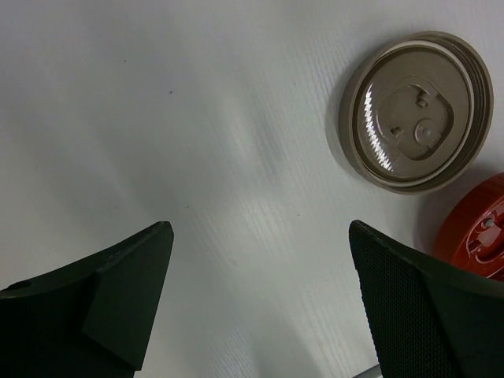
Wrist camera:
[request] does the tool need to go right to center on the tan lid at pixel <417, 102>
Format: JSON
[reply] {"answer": true}
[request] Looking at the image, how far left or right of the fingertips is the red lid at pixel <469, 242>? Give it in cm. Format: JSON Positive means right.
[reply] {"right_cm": 17.0}
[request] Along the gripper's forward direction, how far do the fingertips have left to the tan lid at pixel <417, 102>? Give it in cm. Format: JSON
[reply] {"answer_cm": 11.7}
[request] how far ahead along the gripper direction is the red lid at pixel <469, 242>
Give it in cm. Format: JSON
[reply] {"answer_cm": 4.5}
